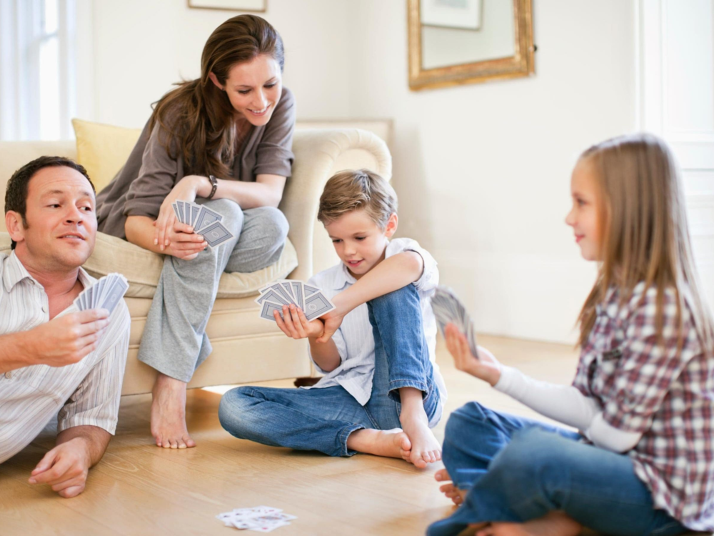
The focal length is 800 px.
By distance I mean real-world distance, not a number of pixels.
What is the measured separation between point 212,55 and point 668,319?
151 cm

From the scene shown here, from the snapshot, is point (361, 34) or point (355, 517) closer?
point (355, 517)

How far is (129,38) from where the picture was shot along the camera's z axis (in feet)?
14.8

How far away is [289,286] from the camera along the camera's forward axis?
6.18ft

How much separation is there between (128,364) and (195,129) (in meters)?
0.70

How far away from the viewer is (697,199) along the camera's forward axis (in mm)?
3655

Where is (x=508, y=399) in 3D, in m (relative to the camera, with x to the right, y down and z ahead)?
(0.49, 0.43, 2.61)

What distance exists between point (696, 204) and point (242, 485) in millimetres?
2715

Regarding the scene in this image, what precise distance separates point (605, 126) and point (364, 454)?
2142 millimetres

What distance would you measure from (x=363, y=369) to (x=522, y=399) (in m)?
0.77

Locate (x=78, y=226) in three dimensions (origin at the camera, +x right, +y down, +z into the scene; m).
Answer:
(-0.63, -0.09, 1.81)

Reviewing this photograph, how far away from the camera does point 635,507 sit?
1.31 metres

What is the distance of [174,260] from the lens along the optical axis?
2165 mm

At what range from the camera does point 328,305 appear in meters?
1.88

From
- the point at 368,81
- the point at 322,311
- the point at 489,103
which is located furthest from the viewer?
the point at 368,81

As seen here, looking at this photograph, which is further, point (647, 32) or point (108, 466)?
point (647, 32)

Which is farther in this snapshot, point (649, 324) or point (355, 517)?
point (355, 517)

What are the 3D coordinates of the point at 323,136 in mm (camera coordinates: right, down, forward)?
(-111, -438, 2688)

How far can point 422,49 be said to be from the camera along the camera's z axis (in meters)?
4.41

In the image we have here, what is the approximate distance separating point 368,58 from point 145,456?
336cm

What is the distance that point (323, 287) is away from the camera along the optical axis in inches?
84.5

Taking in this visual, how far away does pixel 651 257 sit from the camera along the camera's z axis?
51.6 inches

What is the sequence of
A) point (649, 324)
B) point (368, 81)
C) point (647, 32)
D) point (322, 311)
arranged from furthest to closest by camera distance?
point (368, 81) > point (647, 32) > point (322, 311) > point (649, 324)
